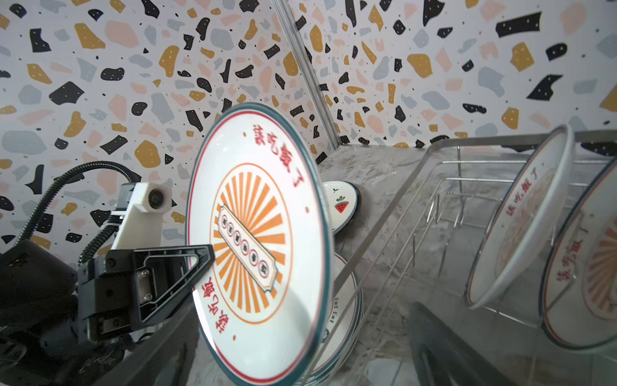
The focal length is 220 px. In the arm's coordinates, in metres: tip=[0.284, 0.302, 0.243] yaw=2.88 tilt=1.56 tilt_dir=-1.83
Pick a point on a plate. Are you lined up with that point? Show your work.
Plate: at (255, 212)
Going straight down, the gripper lands at: (313, 331)
Error right in the picture ~ -0.028 m
Error up in the picture ~ 0.072 m
Picture right, in the arm's axes = (cos(yaw), sin(yaw)) = (cos(2.88), sin(2.88)) = (-0.966, 0.259)
Picture up, in the arm's axes = (-sin(yaw), cos(yaw)) = (-0.259, -0.966)
Move = error right * picture right + error up * picture up = -0.028 * (-0.966, 0.259) + 0.072 * (-0.259, -0.966) = (0.008, -0.077) m
New position = tip + move = (0.284, 0.302) + (0.008, -0.077) = (0.292, 0.225) m
Distance to move = sqrt(0.008**2 + (-0.077)**2) = 0.077 m
Lined up (within 0.02 m)? 0.077 >= 0.02, so no
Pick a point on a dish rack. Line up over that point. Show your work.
Dish rack: at (412, 260)
Going straight down, the gripper lands at: (313, 331)
Error right in the picture ~ 0.092 m
Error up in the picture ~ 0.191 m
Picture right, in the arm's axes = (cos(yaw), sin(yaw)) = (cos(2.88), sin(2.88)) = (-0.966, 0.259)
Picture up, in the arm's axes = (-sin(yaw), cos(yaw)) = (-0.259, -0.966)
Move = error right * picture right + error up * picture up = 0.092 * (-0.966, 0.259) + 0.191 * (-0.259, -0.966) = (-0.138, -0.161) m
New position = tip + move = (0.284, 0.302) + (-0.138, -0.161) = (0.146, 0.141) m
Distance to move = sqrt((-0.138)**2 + (-0.161)**2) = 0.212 m
Lined up before the move (within 0.02 m)? 0.212 >= 0.02, so no
